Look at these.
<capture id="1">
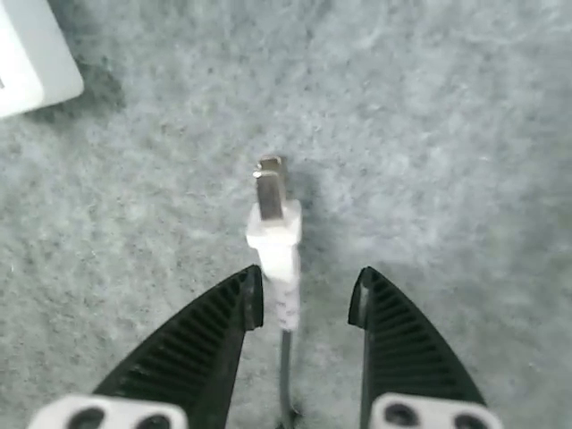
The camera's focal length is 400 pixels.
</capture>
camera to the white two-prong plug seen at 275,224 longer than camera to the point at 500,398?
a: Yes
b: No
b
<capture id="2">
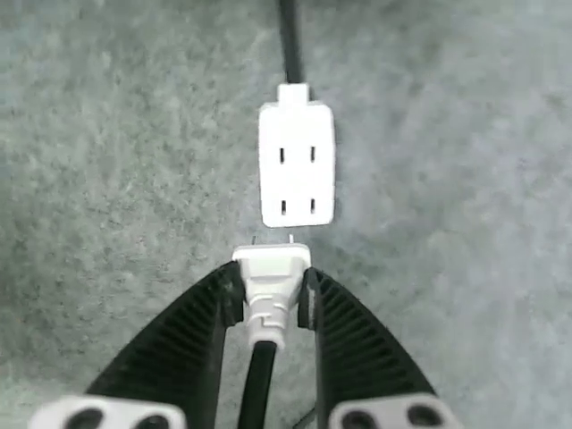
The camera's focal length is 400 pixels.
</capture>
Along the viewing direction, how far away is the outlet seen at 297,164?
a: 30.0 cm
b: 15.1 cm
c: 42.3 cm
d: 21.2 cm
b
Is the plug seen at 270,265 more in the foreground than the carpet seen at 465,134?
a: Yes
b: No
a
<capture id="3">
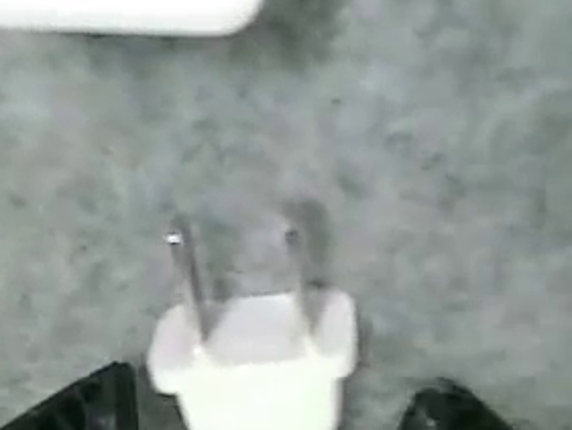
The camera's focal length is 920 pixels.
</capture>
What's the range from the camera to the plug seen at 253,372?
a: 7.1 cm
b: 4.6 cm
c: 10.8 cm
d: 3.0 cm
c
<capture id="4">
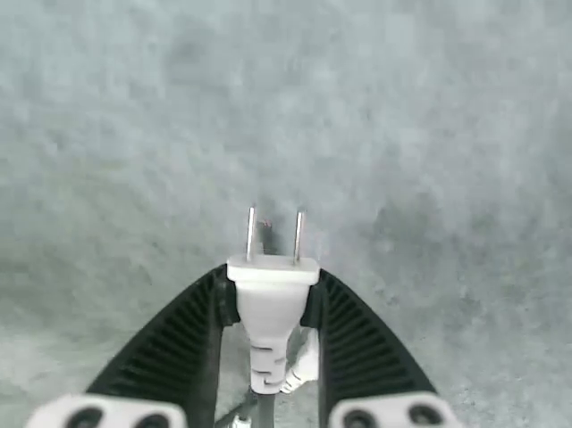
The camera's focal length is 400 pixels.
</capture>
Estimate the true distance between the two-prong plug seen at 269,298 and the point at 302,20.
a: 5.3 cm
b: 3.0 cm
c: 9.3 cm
c
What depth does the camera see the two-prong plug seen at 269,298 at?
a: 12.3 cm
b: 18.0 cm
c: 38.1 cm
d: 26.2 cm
a
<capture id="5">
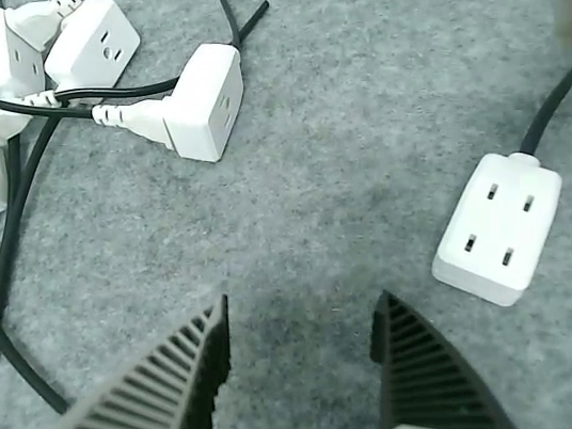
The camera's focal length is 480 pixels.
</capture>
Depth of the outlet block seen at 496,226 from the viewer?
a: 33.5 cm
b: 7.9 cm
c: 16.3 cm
c
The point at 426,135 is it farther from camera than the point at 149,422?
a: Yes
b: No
a
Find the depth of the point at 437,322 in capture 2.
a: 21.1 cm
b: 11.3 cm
a
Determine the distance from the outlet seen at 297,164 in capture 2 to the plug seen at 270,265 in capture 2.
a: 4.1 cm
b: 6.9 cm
a
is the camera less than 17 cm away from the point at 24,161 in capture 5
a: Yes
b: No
b
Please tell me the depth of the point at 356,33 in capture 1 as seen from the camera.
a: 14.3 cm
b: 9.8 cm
b
